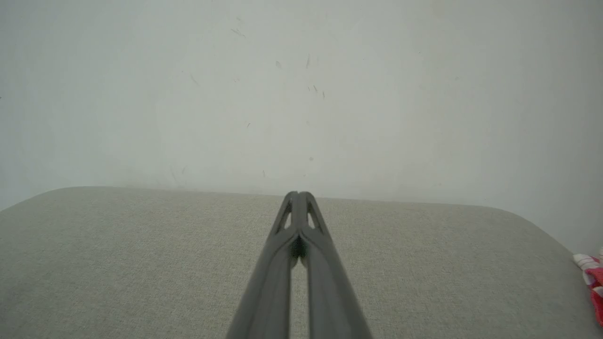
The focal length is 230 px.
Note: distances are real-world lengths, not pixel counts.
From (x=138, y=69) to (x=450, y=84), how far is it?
66.7cm

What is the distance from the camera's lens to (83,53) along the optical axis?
0.516 m

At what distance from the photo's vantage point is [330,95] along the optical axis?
1.599 ft

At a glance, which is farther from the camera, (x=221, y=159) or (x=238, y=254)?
(x=221, y=159)

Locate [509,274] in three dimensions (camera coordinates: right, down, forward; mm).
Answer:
(262, 134, 279)

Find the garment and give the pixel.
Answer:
(595, 282)

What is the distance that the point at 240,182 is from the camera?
0.623 metres

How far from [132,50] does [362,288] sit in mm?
639

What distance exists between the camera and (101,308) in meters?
0.234

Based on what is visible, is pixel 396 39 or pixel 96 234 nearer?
pixel 96 234

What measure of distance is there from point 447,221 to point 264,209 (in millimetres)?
308

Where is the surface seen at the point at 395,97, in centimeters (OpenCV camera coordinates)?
(19.4, -14.5, 47.2)

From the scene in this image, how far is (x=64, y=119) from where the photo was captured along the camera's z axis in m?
0.606

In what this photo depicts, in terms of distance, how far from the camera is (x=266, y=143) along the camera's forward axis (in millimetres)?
557

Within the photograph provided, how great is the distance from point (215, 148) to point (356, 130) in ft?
1.140

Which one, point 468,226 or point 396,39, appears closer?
point 468,226

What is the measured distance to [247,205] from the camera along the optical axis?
0.424 meters

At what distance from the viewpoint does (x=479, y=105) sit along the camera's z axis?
0.456 m
